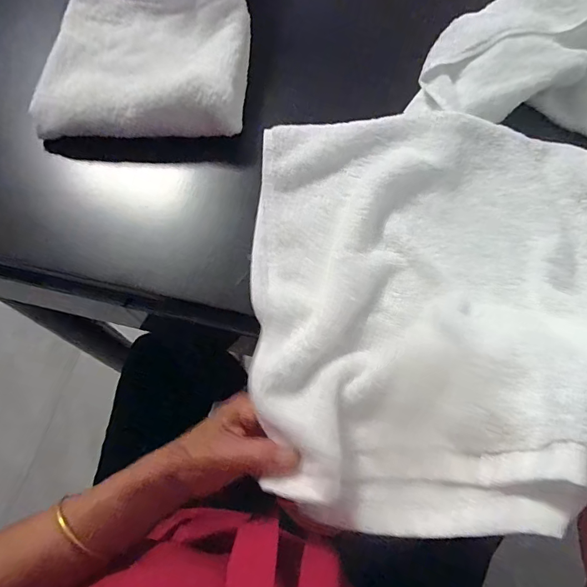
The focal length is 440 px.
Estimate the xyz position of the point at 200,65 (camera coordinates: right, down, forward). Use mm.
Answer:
(-86, -212, 420)

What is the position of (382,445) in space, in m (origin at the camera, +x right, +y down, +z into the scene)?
(0.065, 0.110, 0.311)

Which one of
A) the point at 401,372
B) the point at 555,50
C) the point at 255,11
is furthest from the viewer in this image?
the point at 255,11

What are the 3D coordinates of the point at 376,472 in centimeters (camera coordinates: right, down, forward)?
(6.1, 12.9, 30.9)

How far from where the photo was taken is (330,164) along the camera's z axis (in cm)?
40.3

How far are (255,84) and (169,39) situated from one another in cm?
48.1

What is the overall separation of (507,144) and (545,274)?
13.2 centimetres

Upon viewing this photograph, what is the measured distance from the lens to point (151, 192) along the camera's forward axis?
667 mm

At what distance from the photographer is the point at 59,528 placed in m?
0.325

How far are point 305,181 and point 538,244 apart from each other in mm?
207

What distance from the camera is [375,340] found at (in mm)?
340

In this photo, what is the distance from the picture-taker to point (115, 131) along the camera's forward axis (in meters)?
0.421

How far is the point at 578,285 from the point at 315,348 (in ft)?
0.714

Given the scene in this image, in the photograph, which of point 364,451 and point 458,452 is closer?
point 458,452

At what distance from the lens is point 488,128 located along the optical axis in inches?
15.58

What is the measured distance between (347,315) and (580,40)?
0.361 m

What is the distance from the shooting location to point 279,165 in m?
0.399

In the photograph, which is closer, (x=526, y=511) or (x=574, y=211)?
(x=526, y=511)

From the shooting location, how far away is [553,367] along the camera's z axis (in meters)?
0.246

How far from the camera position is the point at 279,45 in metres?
0.876

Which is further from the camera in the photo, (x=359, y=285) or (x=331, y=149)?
(x=331, y=149)

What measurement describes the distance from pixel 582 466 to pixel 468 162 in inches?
10.90

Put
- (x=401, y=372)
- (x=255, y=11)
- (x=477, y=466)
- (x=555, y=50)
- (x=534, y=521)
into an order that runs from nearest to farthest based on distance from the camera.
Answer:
(x=534, y=521)
(x=477, y=466)
(x=401, y=372)
(x=555, y=50)
(x=255, y=11)
